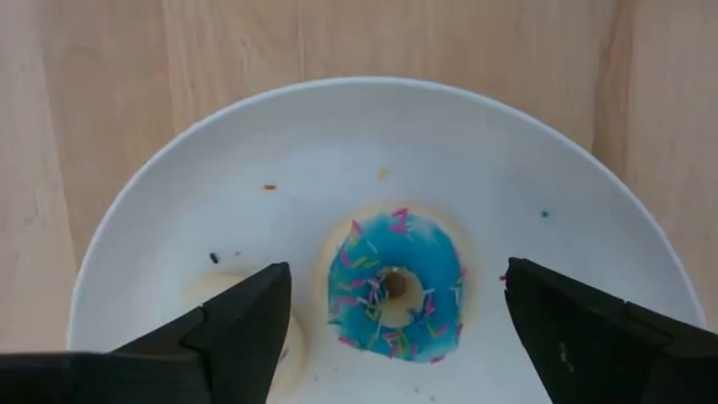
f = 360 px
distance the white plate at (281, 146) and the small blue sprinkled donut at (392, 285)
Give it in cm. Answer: Straight line: 5.6 centimetres.
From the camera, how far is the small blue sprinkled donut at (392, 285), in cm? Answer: The small blue sprinkled donut at (392, 285) sits about 11.0 centimetres away.
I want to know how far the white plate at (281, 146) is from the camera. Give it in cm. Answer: About 11.7 centimetres from the camera.
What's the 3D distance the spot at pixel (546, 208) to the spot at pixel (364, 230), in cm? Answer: Close to 5.9 centimetres.
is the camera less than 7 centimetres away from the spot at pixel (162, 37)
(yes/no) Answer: no
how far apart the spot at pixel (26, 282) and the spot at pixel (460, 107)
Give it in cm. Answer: The distance is about 17.6 centimetres.
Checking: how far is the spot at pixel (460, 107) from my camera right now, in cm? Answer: The depth is 9.6 centimetres.
